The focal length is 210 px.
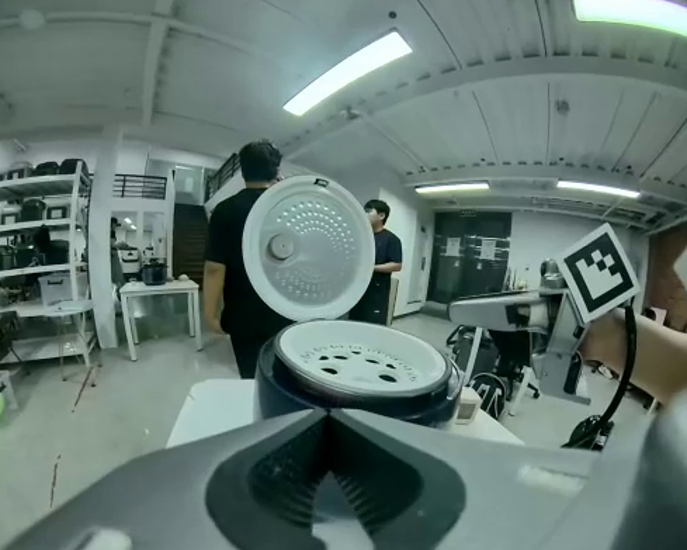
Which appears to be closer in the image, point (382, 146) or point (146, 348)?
point (146, 348)

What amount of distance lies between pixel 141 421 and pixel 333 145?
12.330ft

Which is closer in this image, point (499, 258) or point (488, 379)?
point (488, 379)

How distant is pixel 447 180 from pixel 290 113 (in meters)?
2.61

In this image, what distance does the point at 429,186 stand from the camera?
3.30 meters

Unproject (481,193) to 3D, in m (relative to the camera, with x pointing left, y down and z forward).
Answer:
(-2.705, -1.656, 3.795)

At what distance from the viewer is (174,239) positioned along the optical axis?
11.944 feet

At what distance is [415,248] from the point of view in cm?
450.1

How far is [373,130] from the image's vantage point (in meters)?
2.53

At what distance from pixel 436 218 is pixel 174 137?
5.25 meters

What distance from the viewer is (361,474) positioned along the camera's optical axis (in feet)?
0.22

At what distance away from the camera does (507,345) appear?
19.6 centimetres

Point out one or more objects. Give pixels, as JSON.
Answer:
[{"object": "tray", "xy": [357, 360]}]

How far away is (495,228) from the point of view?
13.630 feet

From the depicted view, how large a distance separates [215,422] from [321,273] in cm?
36.9

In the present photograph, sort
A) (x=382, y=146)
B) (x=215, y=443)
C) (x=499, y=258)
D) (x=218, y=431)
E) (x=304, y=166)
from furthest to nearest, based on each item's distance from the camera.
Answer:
(x=499, y=258) → (x=304, y=166) → (x=382, y=146) → (x=218, y=431) → (x=215, y=443)

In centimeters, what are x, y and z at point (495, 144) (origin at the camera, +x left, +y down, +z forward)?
(-200.6, -177.1, 234.7)

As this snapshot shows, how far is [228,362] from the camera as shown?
185.2 cm
